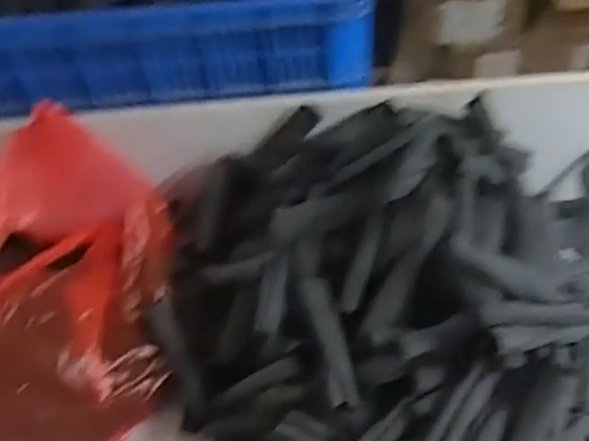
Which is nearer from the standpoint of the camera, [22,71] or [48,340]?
[48,340]

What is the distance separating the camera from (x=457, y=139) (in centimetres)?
87.8

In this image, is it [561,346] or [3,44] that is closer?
[561,346]

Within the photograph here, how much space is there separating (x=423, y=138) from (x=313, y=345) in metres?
0.269

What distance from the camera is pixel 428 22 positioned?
2394mm

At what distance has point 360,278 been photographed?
2.257 feet

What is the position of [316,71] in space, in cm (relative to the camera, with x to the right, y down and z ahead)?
(3.6, -19.9, 93.6)

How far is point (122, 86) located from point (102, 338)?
1.145 feet

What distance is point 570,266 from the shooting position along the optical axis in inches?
29.44

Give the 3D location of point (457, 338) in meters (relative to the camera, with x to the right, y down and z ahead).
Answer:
(0.164, 0.118, 0.607)

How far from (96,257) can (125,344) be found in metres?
0.131

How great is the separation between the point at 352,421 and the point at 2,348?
41.4 cm

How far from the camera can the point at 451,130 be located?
87.9 cm

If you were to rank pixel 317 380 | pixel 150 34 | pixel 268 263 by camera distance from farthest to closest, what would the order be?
pixel 150 34, pixel 268 263, pixel 317 380

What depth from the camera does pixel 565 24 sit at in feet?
7.932

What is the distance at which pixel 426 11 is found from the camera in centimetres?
237.0

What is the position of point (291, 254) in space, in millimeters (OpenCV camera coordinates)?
(-1, 42, 737)

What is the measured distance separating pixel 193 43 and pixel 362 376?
19.14 inches

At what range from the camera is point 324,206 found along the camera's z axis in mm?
745

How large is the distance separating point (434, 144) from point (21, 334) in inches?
20.75

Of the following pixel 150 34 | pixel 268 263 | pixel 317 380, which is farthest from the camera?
pixel 150 34

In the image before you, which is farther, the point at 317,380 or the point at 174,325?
the point at 174,325

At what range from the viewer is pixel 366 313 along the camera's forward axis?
0.683 metres
